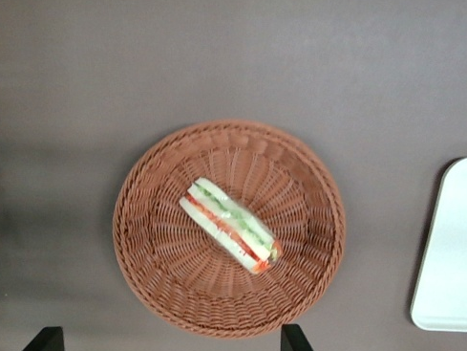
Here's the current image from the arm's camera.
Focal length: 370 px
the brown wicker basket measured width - 28.9 cm
